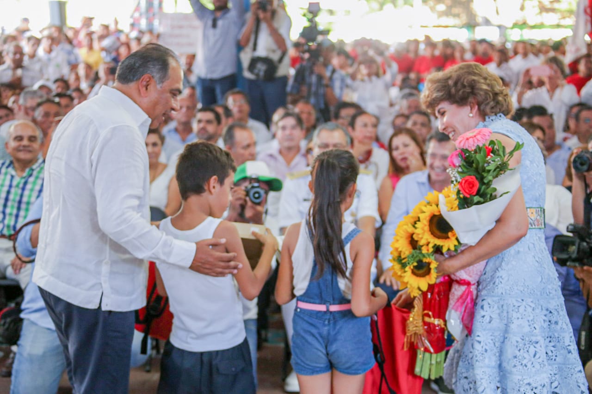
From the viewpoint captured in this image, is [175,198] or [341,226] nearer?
[341,226]

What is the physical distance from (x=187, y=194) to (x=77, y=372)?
791 millimetres

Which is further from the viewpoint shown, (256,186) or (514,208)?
(256,186)

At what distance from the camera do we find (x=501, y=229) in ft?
6.19

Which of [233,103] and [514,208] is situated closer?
[514,208]

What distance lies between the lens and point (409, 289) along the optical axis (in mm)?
2215

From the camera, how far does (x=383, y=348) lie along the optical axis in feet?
8.70

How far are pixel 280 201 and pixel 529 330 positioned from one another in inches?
93.4

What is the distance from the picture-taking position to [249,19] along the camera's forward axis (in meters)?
6.70

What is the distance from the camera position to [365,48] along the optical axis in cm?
1020

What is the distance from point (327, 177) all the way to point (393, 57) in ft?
31.6

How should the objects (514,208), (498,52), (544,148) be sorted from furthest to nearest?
(498,52)
(544,148)
(514,208)

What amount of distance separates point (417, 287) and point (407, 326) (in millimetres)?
299

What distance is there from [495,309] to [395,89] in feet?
28.0

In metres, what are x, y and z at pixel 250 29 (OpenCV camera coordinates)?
(-0.52, -1.93, 6.66)

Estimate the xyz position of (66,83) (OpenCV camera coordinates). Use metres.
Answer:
(-3.36, -1.67, 8.49)

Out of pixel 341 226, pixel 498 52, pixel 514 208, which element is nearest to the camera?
pixel 514 208

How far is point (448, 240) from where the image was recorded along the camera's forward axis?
2096mm

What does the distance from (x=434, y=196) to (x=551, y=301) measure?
1.81 feet

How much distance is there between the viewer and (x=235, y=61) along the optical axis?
280 inches

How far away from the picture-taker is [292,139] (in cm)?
504

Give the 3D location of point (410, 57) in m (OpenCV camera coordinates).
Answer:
(2.26, -2.75, 11.38)

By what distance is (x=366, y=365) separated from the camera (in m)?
2.41
